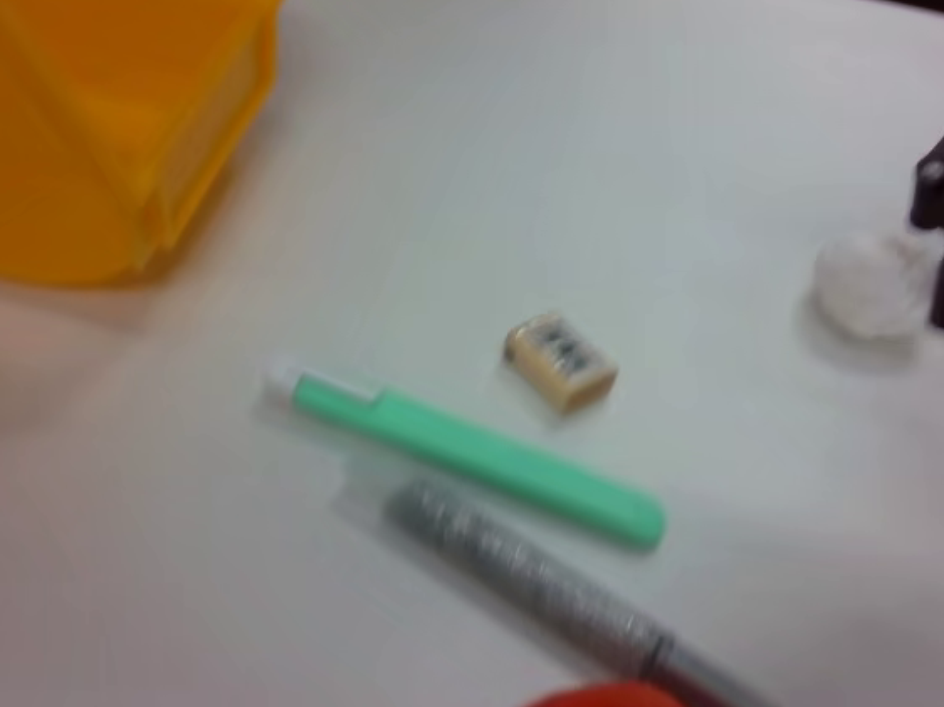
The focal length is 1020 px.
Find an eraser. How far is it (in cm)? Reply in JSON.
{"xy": [561, 358], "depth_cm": 33.0}
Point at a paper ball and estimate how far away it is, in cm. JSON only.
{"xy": [872, 288], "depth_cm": 36.0}
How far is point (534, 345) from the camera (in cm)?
33.3
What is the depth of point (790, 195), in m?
0.424
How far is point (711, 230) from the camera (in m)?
0.404
